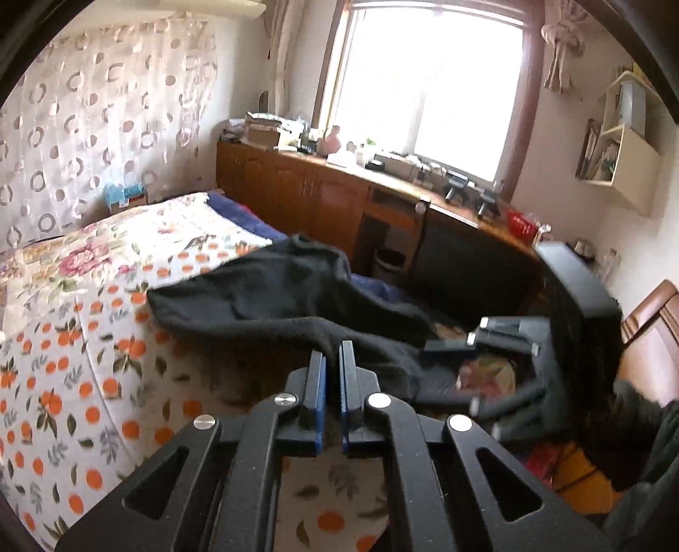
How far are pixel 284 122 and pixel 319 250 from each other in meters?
1.540

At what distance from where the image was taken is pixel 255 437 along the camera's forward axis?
0.200 ft

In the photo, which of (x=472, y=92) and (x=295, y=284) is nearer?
(x=295, y=284)

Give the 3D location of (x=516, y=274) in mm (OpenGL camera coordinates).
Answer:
(568, 38, -670)

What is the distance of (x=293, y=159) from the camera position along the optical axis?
4.897ft

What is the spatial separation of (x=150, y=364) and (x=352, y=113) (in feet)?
6.551

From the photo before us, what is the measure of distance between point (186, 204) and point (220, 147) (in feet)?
3.334

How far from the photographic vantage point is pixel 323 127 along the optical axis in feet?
5.741

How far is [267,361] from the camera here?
0.265 meters

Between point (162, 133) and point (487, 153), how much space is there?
2210mm

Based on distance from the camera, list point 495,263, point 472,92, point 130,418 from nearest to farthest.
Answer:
point 130,418 → point 495,263 → point 472,92

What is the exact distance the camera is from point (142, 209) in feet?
3.376

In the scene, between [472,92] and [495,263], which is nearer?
[495,263]

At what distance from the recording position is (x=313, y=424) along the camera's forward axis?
0.239 ft

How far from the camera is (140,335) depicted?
0.256 m

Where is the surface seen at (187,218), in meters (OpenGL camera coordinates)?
(-0.661, 0.310, -1.036)

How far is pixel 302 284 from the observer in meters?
0.350

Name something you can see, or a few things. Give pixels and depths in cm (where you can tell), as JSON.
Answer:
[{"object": "bedspread", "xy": [64, 382]}, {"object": "black garment", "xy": [272, 297], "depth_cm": 33.6}]
